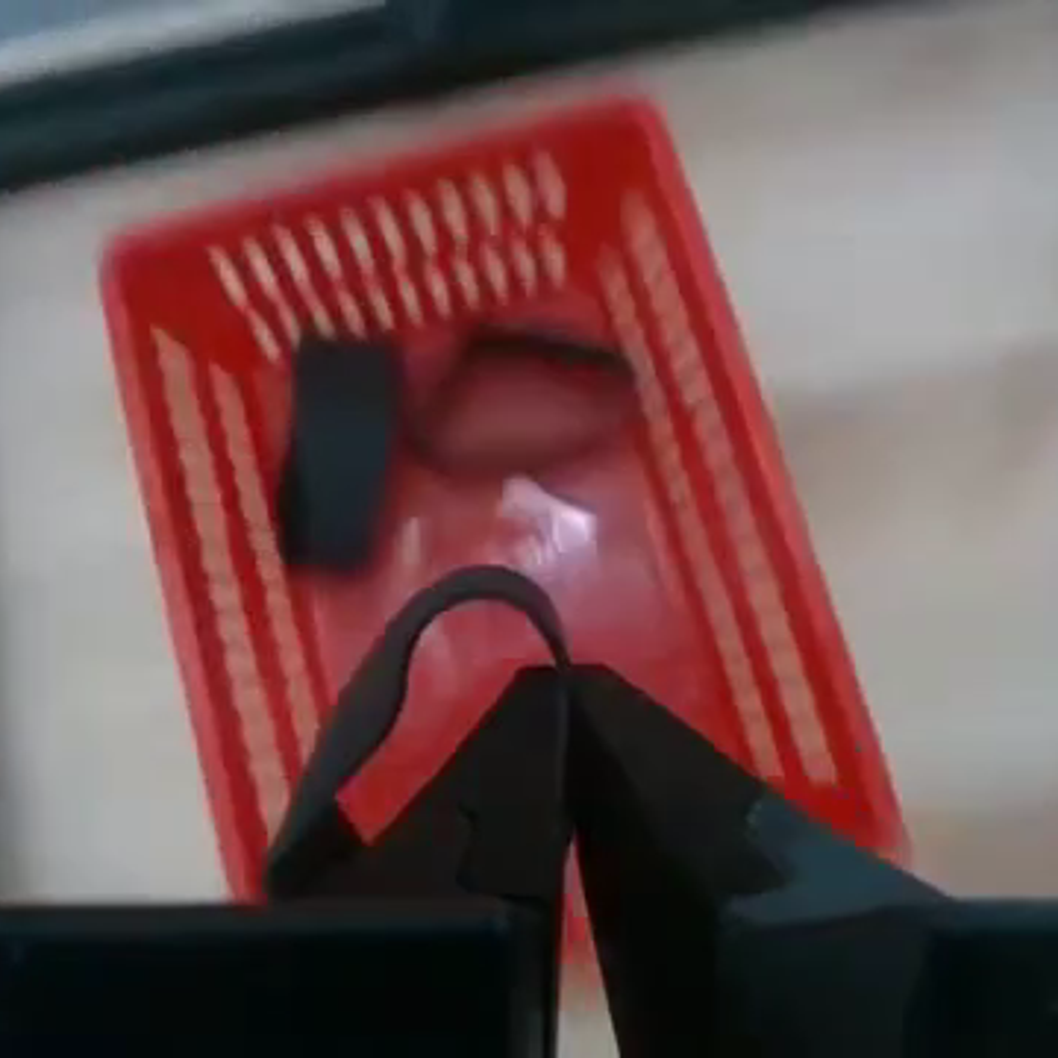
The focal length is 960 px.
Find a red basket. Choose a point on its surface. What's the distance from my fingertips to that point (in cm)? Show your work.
Where the fingertips would meet: pixel (573, 705), depth ≈ 11.0 cm
Red basket: pixel (527, 221), depth ≈ 20.8 cm
Forward = object depth - fingertip depth = 20.8 - 11.0 = 9.8 cm
Right of the fingertips ≈ -0.1 cm
Down from the fingertips ≈ -8.8 cm
Total distance = √(forward² + right² + down²) = √(9.8² + (-0.1)² + (-8.8)²) = 13.2 cm
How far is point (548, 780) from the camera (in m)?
0.076
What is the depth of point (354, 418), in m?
0.214
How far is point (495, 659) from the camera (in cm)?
22.2
